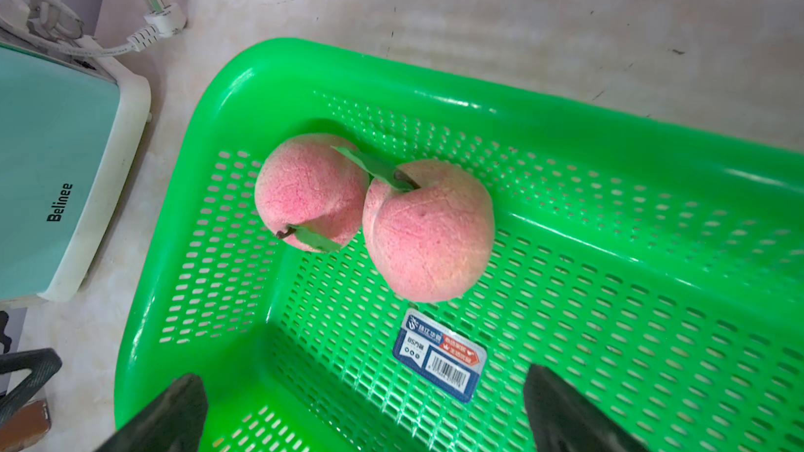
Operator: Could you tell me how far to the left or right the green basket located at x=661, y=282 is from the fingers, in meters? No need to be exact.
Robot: Should be 0.16 meters right.
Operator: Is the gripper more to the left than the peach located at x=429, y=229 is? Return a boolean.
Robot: True
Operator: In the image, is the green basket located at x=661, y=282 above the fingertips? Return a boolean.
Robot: True.
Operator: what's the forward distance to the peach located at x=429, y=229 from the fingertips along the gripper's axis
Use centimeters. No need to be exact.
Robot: The peach located at x=429, y=229 is 7 centimeters ahead.
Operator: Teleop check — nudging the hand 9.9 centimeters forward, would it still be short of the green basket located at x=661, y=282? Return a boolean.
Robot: False
